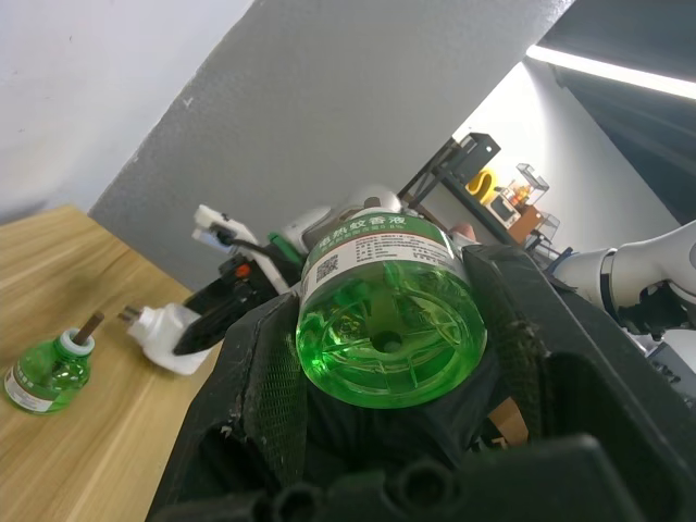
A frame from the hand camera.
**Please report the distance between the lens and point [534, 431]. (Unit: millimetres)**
Close to 66mm.

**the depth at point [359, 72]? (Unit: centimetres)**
Roughly 69.7cm from the viewpoint.

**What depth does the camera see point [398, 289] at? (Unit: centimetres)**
About 9.8cm from the camera.

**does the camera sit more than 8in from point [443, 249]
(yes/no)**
no

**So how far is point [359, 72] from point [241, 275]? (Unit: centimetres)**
Roughly 50.4cm in a straight line.

